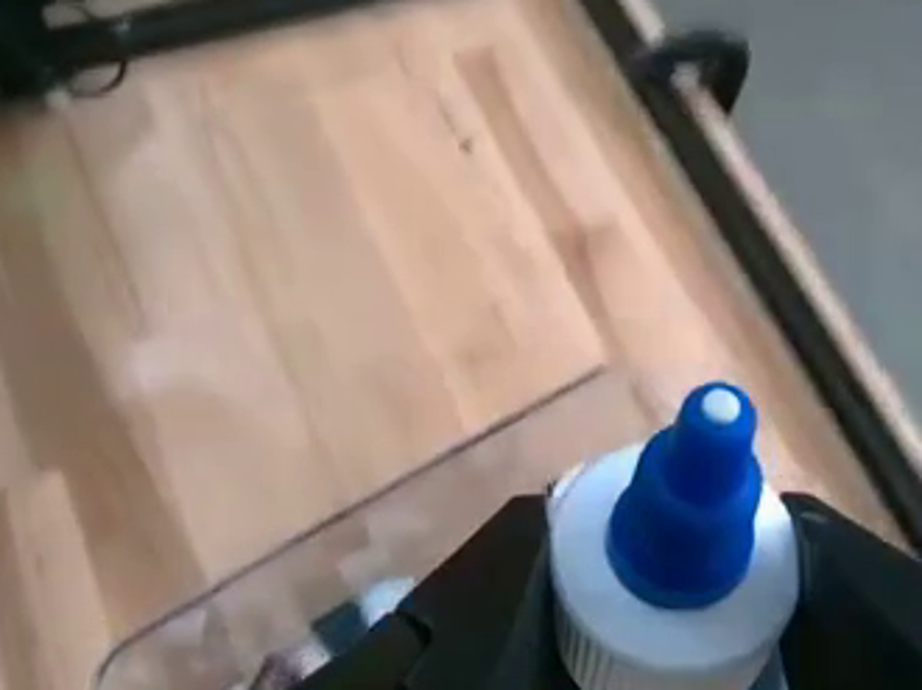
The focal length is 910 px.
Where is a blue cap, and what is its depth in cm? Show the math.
Location: (674, 582)
Endpoints: (630, 485), (759, 507)
Apparent size = √((759 − 630)² + (507 − 485)²) = 131 px
Actual size ≈ 1.2 cm
Depth = focal length × actual size / apparent size = 910 × 1.2 / 131 = 8.3 cm
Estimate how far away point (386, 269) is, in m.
0.48
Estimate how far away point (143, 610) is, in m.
0.39
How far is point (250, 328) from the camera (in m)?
0.46
